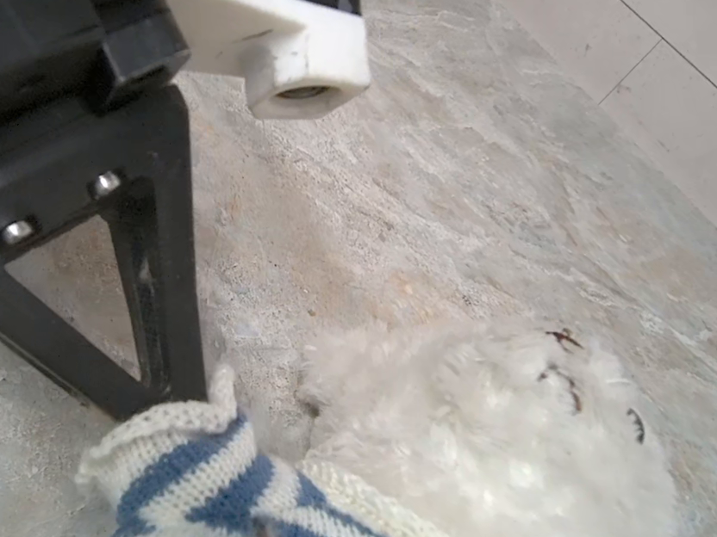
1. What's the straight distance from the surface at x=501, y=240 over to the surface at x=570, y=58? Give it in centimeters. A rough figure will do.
about 39 centimeters
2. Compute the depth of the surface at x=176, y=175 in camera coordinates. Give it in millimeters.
about 128 millimeters
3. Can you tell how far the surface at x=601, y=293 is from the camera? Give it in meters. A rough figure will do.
about 0.43 meters
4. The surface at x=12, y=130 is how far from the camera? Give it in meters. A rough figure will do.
about 0.11 meters
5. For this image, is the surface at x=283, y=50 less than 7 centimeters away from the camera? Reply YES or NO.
NO
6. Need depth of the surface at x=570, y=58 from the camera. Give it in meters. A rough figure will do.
about 0.71 meters
